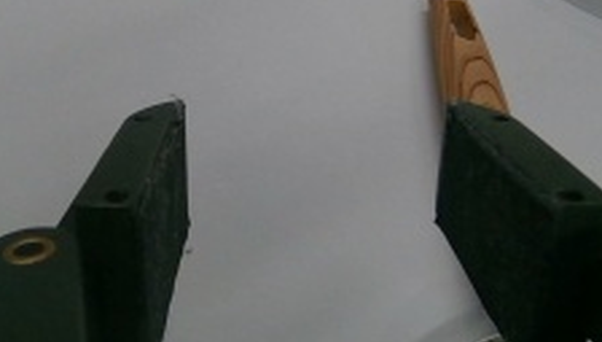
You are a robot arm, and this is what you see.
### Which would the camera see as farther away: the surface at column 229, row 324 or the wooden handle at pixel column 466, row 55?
the wooden handle at pixel column 466, row 55

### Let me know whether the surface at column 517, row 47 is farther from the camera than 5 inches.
yes

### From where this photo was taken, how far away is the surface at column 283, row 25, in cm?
about 22.7 centimetres

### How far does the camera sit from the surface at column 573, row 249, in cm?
about 7.6 centimetres

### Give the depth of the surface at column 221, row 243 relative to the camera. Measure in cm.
about 18.3 centimetres

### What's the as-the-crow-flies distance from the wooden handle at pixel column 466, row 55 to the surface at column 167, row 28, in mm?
about 112 millimetres

